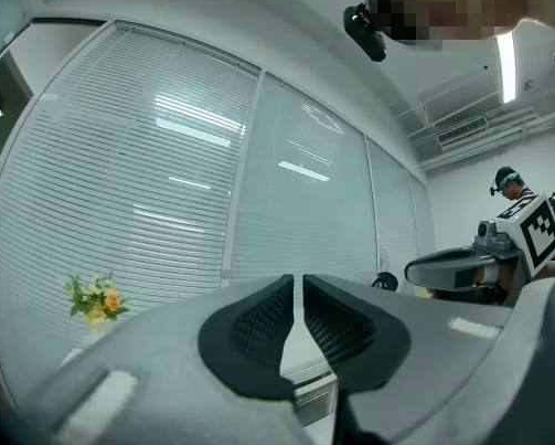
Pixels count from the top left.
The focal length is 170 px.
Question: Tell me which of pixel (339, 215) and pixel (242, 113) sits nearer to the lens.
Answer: Pixel (242, 113) is closer.

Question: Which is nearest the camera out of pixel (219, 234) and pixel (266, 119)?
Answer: Pretty sure it's pixel (219, 234).

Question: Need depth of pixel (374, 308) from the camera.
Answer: That's 0.065 meters.

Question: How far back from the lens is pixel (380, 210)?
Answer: Looks like 1.253 meters.

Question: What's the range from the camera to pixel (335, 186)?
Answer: Estimated at 1.009 meters.

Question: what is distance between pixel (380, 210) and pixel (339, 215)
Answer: Estimated: 0.550 meters.

